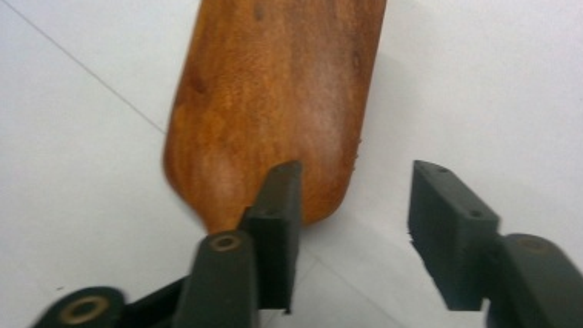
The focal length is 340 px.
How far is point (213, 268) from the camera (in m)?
0.060
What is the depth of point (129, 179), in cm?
17.2
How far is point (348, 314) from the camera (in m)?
0.149
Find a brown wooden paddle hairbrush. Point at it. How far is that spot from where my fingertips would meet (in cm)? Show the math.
Where the fingertips would meet: at (352, 191), depth ≈ 11.2 cm
Brown wooden paddle hairbrush: at (273, 91), depth ≈ 13.0 cm
Forward = object depth - fingertip depth = 13.0 - 11.2 = 1.8 cm
Right of the fingertips ≈ -2.9 cm
Down from the fingertips ≈ -3.8 cm
Total distance = sqrt(forward^2 + right^2 + down^2) = sqrt(1.8^2 + (-2.9)^2 + (-3.8)^2) = 5.1 cm
